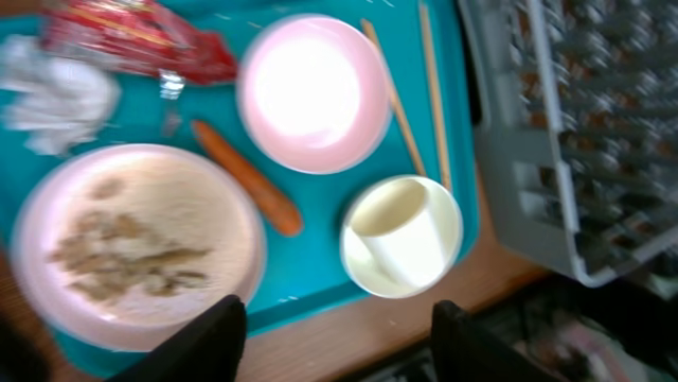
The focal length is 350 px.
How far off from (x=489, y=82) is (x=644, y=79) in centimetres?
22.9

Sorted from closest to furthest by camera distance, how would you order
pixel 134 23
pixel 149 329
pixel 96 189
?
pixel 134 23 < pixel 96 189 < pixel 149 329

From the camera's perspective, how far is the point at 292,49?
0.916 feet

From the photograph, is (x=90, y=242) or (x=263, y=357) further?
(x=263, y=357)

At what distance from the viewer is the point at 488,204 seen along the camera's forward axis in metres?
0.40

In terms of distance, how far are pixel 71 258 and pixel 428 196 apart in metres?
0.31

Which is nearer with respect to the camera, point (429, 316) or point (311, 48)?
point (311, 48)

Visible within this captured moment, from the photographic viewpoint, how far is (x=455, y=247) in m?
0.33

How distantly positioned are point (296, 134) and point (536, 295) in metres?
0.35

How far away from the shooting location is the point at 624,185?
0.38 metres

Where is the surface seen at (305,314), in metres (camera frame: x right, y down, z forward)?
(-0.035, 0.125, 0.350)

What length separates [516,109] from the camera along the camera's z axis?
0.30 meters

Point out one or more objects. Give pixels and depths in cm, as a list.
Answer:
- red wrapper [139,38]: 24.7 cm

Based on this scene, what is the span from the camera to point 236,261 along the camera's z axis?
0.33m

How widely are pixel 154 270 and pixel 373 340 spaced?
0.25 metres

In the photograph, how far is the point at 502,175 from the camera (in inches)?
13.93

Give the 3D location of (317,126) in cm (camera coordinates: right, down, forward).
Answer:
(-2.1, -5.9, 31.4)

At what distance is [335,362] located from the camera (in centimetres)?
39.2
